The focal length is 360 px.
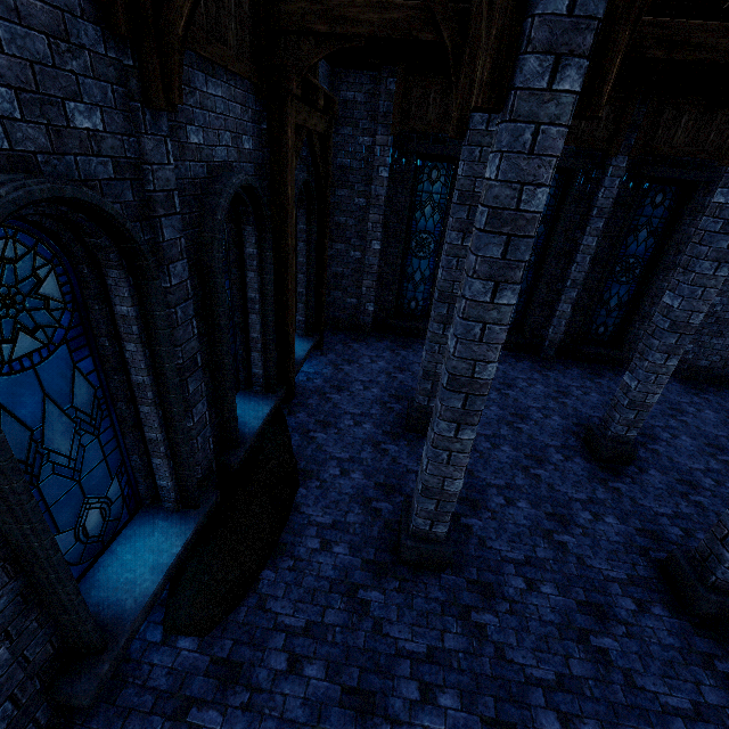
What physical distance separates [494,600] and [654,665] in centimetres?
189

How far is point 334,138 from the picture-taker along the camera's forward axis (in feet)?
32.3

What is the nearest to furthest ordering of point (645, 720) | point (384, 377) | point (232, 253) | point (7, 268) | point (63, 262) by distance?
1. point (7, 268)
2. point (63, 262)
3. point (645, 720)
4. point (232, 253)
5. point (384, 377)

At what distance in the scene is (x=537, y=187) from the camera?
2969 mm

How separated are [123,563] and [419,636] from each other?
3.66m

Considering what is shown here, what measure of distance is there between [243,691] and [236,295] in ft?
18.2

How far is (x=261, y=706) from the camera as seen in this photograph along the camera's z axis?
3787 millimetres

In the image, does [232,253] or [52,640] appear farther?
[232,253]

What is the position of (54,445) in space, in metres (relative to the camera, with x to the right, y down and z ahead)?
(-2.94, 0.77, 3.45)

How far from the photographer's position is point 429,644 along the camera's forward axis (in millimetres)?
4430

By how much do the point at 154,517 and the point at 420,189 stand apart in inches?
398

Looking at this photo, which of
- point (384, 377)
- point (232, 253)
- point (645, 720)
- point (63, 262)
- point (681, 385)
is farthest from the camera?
point (681, 385)

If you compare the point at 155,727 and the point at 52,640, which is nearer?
the point at 52,640

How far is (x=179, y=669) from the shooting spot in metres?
4.00

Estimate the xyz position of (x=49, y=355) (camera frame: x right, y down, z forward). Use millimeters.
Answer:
(-2827, -77, 3271)

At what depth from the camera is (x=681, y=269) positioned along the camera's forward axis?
6.16 meters

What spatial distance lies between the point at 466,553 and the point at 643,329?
32.4 ft

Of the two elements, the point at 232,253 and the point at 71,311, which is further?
the point at 232,253

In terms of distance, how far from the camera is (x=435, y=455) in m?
4.37

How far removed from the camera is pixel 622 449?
743 cm

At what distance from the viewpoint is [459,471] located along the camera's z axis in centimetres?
442

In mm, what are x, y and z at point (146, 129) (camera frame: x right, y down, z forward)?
(-2027, -2185, 3387)

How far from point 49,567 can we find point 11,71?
11.5ft
